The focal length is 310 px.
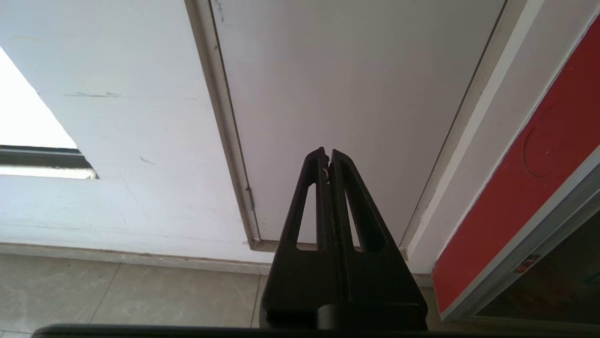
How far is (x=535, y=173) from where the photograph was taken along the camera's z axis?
1.897 ft

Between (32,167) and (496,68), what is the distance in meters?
1.23

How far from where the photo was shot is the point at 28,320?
1124 mm

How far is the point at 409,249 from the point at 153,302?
38.08 inches

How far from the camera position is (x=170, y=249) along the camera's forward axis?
1.16m

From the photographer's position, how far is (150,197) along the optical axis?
3.035 ft

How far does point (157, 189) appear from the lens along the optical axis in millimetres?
894

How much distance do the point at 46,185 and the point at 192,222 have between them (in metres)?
0.45

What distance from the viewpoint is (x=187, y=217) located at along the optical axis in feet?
3.24

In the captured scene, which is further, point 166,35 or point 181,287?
point 181,287

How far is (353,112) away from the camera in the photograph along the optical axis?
67.4 centimetres

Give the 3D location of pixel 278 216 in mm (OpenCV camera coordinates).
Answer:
(-67, 150, 994)

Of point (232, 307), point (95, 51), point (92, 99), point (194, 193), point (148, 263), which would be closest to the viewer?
point (95, 51)

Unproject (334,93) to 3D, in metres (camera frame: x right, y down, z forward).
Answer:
(0.074, -0.163, 0.645)

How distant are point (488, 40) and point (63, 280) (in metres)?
1.60

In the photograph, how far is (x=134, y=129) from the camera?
727 millimetres

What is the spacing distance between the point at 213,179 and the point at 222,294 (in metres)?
0.57

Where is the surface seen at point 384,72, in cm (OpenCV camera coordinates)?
(16.8, -19.2, 59.9)

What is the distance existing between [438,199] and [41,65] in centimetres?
96.7

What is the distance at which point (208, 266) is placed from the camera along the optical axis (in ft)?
3.96

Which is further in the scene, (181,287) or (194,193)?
(181,287)

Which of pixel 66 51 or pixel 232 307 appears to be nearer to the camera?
pixel 66 51

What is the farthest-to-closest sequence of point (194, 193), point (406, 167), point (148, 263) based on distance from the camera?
point (148, 263) > point (194, 193) > point (406, 167)
